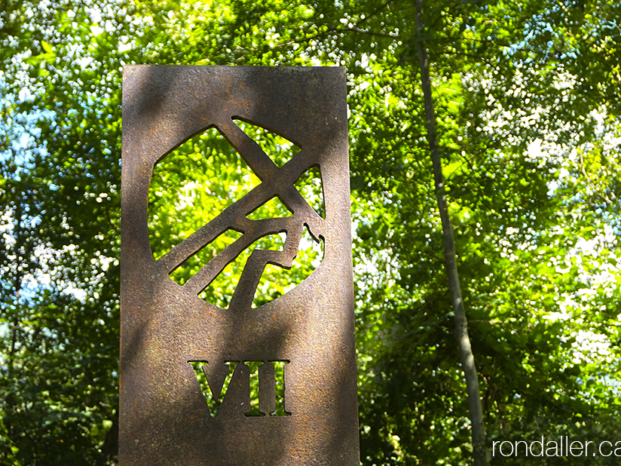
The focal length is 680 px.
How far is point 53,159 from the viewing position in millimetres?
7237

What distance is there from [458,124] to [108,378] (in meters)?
4.17

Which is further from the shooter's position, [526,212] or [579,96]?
[526,212]

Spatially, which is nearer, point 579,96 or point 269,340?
point 269,340

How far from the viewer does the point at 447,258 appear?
204 inches

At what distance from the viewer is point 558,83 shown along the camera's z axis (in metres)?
5.69

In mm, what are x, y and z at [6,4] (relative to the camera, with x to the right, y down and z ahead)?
(-3356, -2516, 7480)

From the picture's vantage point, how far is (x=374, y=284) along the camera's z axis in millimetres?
7020

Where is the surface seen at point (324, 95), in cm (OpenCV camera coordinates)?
(7, -68, 338)

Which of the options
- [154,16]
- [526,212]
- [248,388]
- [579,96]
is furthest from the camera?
[154,16]

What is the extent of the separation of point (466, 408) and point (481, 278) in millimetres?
1232

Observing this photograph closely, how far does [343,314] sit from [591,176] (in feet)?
22.3

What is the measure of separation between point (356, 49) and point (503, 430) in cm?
336

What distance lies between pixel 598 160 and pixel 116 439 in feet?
21.8

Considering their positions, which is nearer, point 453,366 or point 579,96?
point 579,96

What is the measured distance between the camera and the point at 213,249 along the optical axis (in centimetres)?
707

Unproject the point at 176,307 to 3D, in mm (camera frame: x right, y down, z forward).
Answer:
(-594, 329, 3020)

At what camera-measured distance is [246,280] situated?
313 centimetres

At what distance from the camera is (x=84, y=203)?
708 centimetres

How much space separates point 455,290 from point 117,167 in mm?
3796

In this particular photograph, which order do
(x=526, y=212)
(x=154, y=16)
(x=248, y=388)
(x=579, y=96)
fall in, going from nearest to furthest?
(x=248, y=388), (x=579, y=96), (x=526, y=212), (x=154, y=16)

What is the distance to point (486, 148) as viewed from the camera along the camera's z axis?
5.49 metres

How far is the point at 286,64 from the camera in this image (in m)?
6.29
